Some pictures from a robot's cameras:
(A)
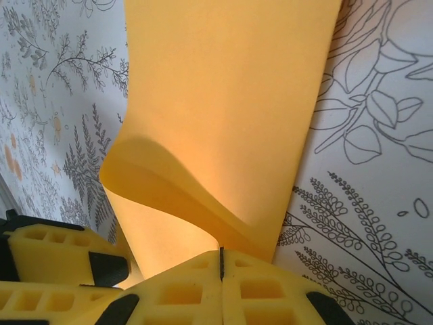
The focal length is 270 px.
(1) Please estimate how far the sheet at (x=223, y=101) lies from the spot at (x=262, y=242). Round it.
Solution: Approx. 2 in.
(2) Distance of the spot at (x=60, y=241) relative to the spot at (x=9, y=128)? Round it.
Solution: Approx. 10 in.
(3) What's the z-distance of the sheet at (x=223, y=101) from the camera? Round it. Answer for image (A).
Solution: Approx. 3 in.
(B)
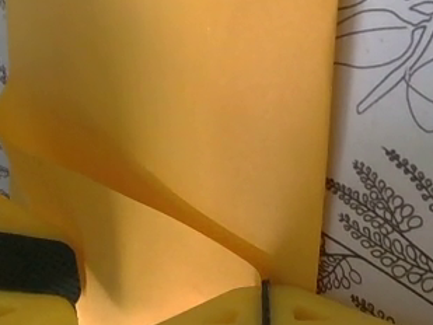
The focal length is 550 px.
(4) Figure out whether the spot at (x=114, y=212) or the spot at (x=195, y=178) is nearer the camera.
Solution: The spot at (x=195, y=178).
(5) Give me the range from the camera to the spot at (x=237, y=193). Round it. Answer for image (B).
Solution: Approx. 4 in.
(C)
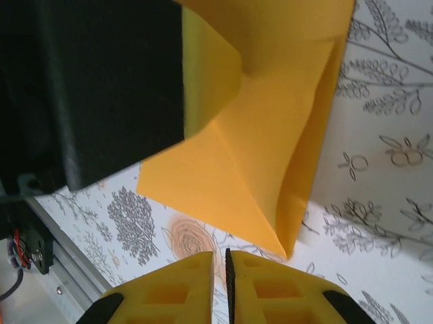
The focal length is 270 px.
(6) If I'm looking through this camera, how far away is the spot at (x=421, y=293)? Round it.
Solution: Approx. 4 in.
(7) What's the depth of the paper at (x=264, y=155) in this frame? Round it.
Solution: Approx. 5 in.
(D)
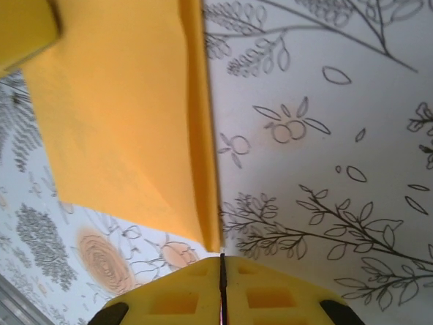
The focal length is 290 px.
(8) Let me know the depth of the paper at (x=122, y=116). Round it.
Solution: Approx. 4 in.
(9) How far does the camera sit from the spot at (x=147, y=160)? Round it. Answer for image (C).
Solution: Approx. 7 in.
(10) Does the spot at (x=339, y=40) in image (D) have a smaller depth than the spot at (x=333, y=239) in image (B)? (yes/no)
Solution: Yes.
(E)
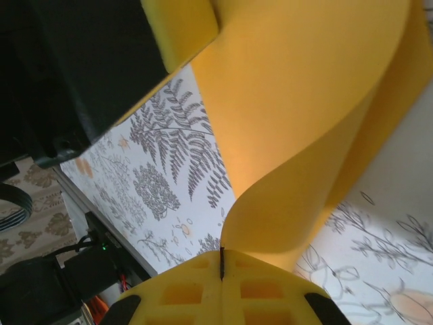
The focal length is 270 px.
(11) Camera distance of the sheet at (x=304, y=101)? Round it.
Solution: Approx. 4 in.
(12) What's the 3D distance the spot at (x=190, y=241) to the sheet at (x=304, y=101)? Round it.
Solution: Approx. 6 in.
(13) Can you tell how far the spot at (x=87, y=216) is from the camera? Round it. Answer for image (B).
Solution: Approx. 5 in.
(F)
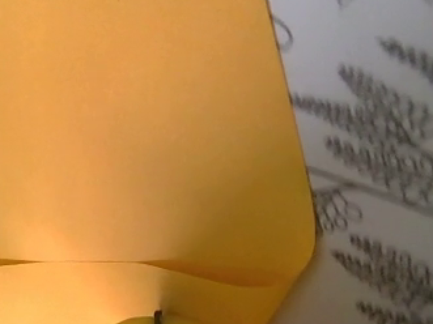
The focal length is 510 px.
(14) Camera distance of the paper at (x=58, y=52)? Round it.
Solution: Approx. 3 in.
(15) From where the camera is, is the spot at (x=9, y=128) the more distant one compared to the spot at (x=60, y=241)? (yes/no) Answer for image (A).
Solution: Yes.
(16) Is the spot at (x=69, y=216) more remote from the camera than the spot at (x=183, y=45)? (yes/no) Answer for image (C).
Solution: Yes.
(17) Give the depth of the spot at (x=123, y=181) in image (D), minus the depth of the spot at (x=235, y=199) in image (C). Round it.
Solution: -1 in.
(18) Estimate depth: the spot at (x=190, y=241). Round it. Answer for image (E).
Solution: Approx. 8 in.
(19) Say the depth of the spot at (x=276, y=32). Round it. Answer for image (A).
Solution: Approx. 3 in.
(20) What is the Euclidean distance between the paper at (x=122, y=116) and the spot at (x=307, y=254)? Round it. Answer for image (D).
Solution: Approx. 3 in.
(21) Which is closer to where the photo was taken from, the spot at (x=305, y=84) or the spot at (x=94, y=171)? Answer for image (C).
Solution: The spot at (x=94, y=171).
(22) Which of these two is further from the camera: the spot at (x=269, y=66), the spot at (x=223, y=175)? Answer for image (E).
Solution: The spot at (x=223, y=175).
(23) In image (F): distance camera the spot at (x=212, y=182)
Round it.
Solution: Approx. 3 in.
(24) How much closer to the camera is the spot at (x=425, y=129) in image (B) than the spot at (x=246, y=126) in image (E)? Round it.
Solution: 2 in.
